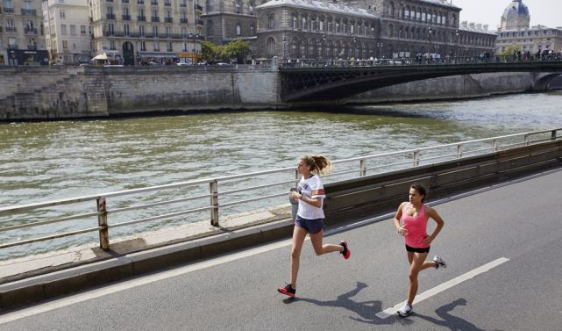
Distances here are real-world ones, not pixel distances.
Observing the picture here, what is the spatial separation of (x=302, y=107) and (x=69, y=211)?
1816 inches

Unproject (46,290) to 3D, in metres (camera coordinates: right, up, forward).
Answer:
(-2.76, -1.47, 5.92)

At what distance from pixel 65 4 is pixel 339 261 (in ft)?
253

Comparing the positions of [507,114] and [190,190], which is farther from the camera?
[507,114]

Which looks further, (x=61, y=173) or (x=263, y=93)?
(x=263, y=93)

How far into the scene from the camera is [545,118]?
46500mm

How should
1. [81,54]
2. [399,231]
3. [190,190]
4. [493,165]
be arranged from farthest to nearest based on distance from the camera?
[81,54] > [190,190] > [493,165] > [399,231]

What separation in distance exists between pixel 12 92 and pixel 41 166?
76.9 ft

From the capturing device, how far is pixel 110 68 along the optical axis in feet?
157

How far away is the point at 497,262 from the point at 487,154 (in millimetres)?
5867

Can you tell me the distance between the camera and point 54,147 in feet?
94.0

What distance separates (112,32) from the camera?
6831 centimetres

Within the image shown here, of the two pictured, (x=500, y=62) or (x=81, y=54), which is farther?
(x=81, y=54)

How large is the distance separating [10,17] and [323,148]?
5572 cm

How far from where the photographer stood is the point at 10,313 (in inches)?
219

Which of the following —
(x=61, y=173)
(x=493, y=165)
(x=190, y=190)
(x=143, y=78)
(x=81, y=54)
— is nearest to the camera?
(x=493, y=165)

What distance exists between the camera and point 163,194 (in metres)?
17.5

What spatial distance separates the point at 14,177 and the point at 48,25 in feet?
219

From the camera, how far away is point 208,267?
274 inches

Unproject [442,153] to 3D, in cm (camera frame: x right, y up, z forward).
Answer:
(857, 65, 2664)

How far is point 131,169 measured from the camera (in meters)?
22.5

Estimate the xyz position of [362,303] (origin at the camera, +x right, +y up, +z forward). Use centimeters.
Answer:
(98, -165, 601)

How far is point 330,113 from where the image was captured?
52.0 m
